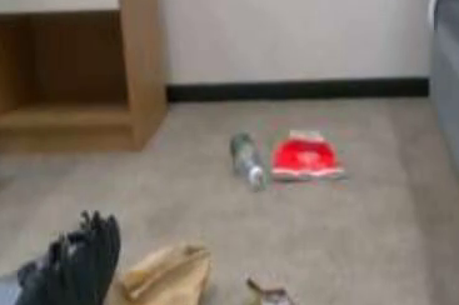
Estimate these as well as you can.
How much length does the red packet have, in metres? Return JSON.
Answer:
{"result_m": 0.14}
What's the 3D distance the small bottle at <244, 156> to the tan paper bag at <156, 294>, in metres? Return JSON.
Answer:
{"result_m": 0.51}
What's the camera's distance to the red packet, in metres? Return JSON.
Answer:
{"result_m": 1.41}
